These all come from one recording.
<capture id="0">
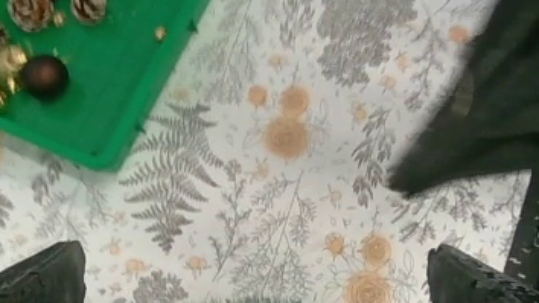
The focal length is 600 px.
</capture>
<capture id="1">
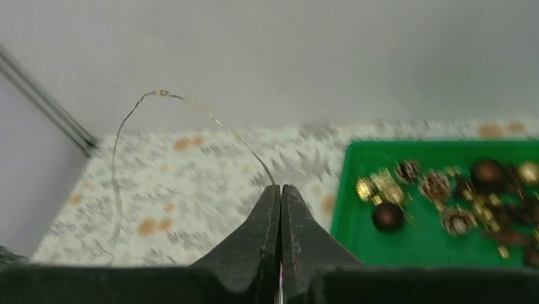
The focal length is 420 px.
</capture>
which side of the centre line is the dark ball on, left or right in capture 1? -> right
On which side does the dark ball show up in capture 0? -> left
